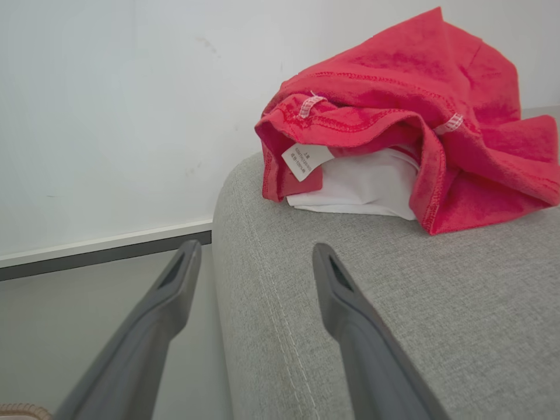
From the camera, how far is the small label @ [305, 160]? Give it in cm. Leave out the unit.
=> 20.1
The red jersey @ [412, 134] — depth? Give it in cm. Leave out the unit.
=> 16.4
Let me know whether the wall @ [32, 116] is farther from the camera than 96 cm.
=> No.
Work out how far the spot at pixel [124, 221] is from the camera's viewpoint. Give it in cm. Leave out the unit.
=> 60.9
